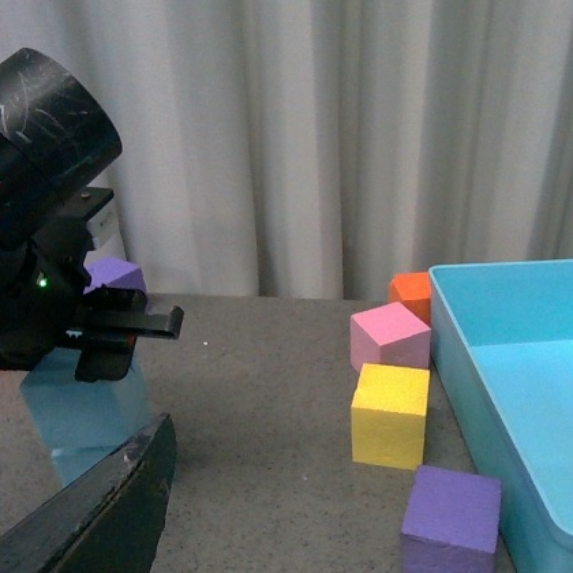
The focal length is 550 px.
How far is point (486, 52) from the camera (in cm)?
60.4
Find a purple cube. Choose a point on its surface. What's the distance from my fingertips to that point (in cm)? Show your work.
Where the fingertips would meet: at (385, 428), depth ≈ 10.0 cm
Purple cube: at (452, 535), depth ≈ 32.7 cm
Forward = object depth - fingertip depth = 32.7 - 10.0 = 22.7 cm
Right of the fingertips ≈ 5.8 cm
Down from the fingertips ≈ 11.6 cm
Straight-line distance = √(forward² + right² + down²) = √(22.7² + 5.8² + 11.6²) = 26.1 cm
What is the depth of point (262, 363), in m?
0.582
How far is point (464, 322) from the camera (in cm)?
58.8
